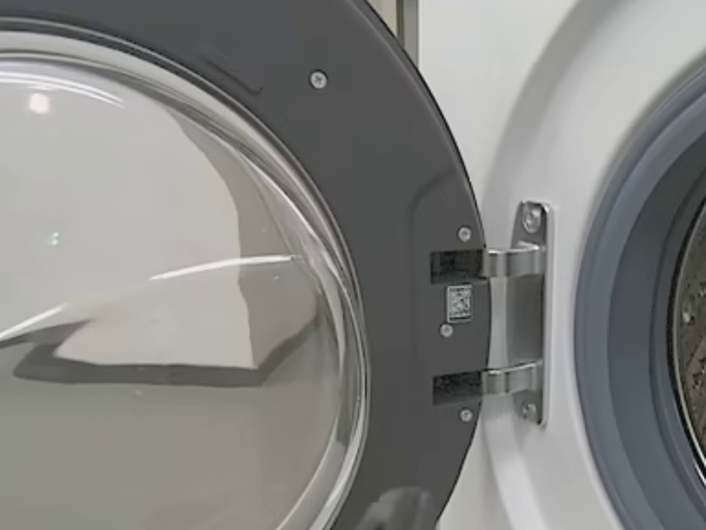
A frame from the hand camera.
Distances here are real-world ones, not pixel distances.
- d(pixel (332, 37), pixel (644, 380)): 26.5 centimetres.
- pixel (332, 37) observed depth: 49.2 centimetres.
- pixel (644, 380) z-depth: 54.7 centimetres.
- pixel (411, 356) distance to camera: 53.0 centimetres.
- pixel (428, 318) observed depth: 53.1 centimetres.
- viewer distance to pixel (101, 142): 44.6 centimetres.
